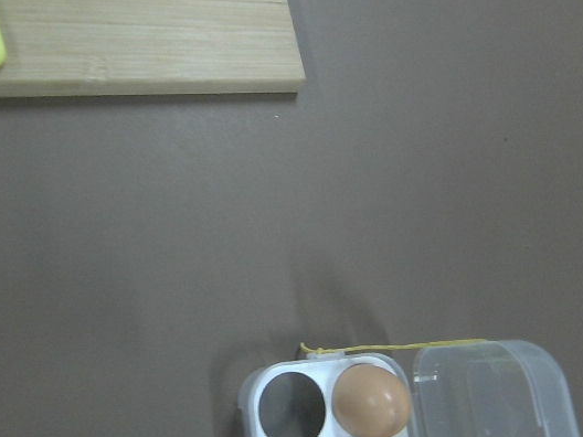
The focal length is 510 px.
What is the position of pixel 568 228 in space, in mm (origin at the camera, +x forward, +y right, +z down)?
(453, 239, 9)

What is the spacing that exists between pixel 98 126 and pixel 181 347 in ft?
0.488

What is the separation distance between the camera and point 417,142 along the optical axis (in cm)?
41.9

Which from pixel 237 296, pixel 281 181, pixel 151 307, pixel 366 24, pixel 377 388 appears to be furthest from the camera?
pixel 366 24

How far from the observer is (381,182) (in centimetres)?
39.4

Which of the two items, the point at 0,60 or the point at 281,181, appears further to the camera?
the point at 281,181

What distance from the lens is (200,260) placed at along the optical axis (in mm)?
324

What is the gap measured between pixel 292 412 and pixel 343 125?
0.694 ft

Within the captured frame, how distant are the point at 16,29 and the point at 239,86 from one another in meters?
0.142

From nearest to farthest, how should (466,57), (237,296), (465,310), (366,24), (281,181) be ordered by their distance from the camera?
(237,296)
(281,181)
(465,310)
(366,24)
(466,57)

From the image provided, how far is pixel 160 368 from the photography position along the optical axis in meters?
0.297

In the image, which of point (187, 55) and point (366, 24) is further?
point (366, 24)

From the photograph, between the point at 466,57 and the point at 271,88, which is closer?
the point at 271,88

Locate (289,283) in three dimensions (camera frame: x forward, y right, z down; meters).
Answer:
(0.342, -0.001, 0.043)

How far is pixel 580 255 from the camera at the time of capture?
0.449m

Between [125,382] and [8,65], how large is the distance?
7.75 inches

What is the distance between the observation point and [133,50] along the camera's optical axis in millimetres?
330

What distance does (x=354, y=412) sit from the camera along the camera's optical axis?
282 millimetres

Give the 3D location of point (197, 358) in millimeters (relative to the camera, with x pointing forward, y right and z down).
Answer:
(306, -57, 84)

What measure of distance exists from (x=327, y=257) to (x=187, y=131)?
0.423ft

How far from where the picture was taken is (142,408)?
28.7 cm

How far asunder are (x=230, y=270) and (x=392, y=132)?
0.581ft

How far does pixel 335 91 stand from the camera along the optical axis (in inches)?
15.86
